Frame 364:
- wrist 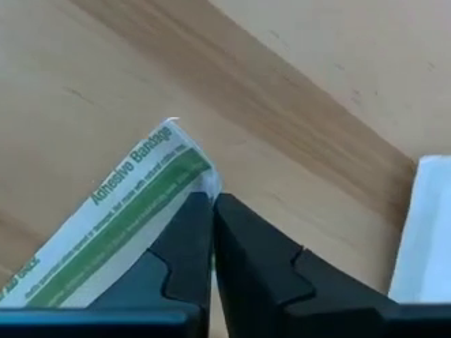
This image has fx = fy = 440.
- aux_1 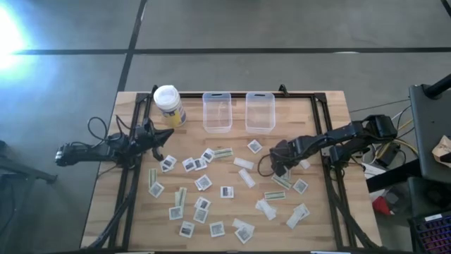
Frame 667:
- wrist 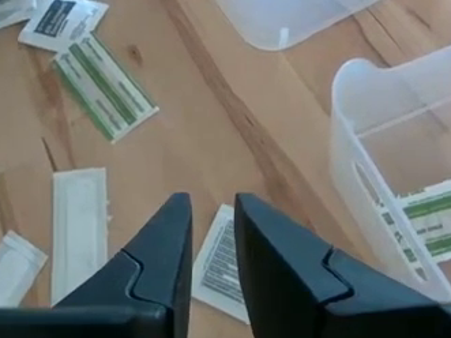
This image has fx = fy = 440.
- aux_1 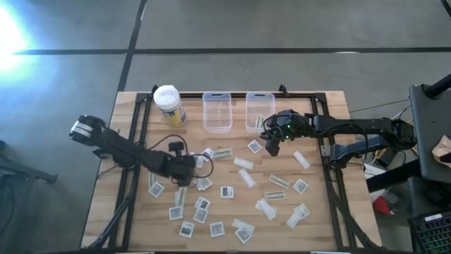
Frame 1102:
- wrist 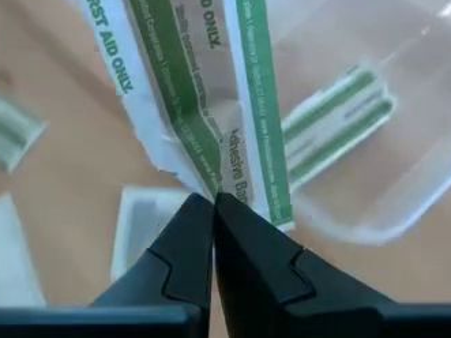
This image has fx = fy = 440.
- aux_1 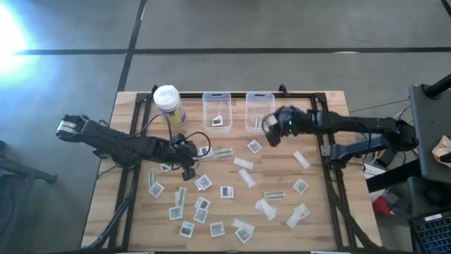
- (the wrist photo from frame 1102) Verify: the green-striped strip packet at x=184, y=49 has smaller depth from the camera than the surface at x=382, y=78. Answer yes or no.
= yes
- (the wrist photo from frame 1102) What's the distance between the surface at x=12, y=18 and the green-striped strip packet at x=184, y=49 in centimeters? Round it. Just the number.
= 29
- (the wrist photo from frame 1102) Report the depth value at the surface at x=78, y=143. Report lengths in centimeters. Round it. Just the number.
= 29
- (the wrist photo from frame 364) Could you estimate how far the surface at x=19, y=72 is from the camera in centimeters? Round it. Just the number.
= 10
